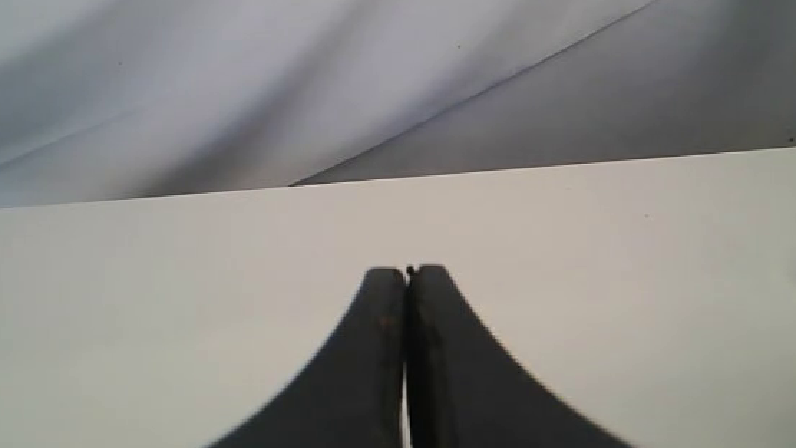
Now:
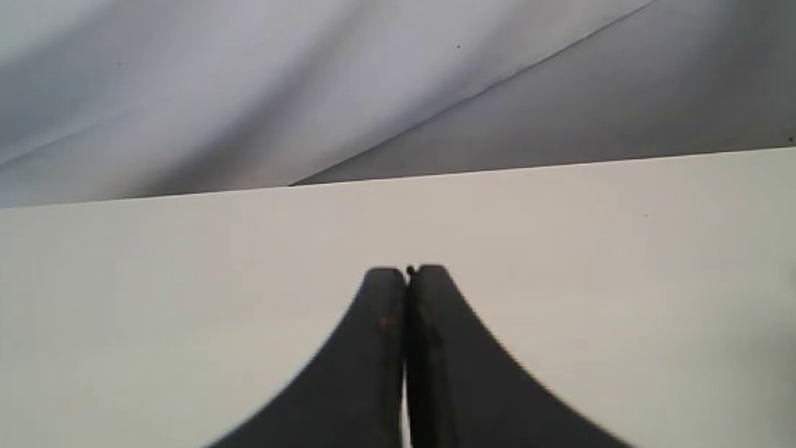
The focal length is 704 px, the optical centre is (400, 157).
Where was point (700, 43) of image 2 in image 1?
[701, 44]
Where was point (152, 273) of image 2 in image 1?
[153, 273]
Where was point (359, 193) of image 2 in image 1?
[360, 193]
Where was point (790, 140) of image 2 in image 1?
[791, 140]
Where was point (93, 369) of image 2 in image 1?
[94, 369]
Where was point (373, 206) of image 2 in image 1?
[374, 205]
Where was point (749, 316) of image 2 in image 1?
[752, 315]
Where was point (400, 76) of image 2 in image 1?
[401, 77]
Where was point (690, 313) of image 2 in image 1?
[693, 313]
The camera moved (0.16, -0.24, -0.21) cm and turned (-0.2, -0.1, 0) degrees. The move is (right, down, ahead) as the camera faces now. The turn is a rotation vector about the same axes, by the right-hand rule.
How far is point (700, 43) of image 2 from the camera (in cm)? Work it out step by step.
Match in image 1: (701, 44)
Lens distortion: small
Without the rotation = (701, 44) rotated by (0.2, 0.1, 0) degrees = (703, 41)
Shift in x = 703 - 700 = 3 px, too small to triangulate
Depth ≈ 98.0 cm
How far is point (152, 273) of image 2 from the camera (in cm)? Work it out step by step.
Match in image 1: (153, 273)
Lens distortion: small
Without the rotation = (153, 273) rotated by (0.2, 0.1, 0) degrees = (155, 270)
Shift in x = 155 - 152 = 3 px, too small to triangulate
Depth ≈ 56.4 cm
